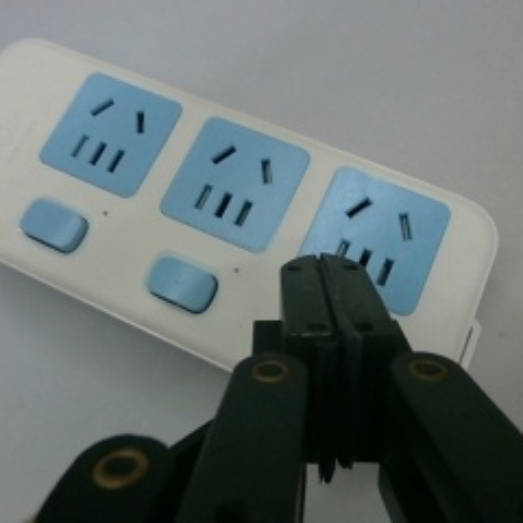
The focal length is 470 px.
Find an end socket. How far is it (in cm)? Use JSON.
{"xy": [375, 236], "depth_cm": 13.1}
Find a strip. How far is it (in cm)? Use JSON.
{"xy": [16, 173], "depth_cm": 14.1}
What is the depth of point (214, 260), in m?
0.130
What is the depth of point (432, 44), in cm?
18.4
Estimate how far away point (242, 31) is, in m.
0.189
